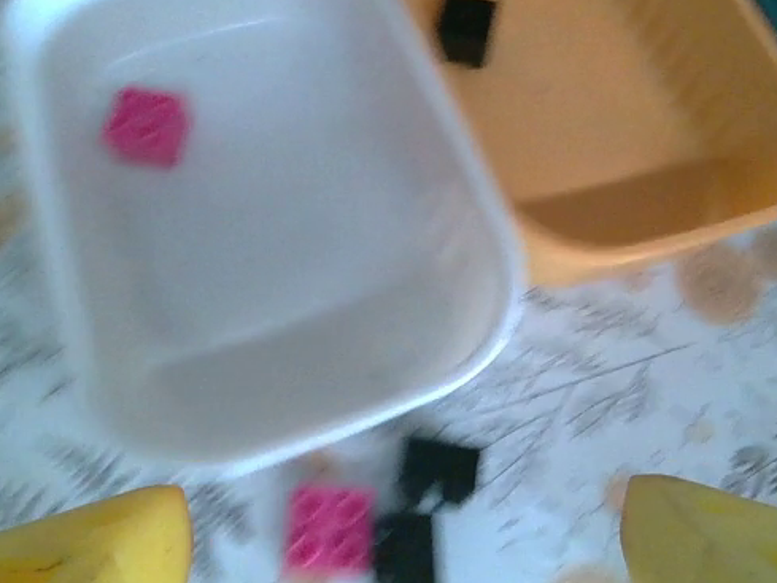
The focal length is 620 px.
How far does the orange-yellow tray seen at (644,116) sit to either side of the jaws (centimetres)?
13.5 to the right
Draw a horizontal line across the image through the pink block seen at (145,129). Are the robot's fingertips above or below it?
below
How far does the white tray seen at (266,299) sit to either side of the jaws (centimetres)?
6.1 to the left
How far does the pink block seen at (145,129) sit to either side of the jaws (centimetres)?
11.6 to the left
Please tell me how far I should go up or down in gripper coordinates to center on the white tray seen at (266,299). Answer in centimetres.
5.8 down
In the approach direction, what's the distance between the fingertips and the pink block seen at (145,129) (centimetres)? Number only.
21.4
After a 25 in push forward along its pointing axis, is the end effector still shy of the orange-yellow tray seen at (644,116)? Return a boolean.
false
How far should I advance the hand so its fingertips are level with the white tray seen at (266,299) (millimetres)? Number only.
183
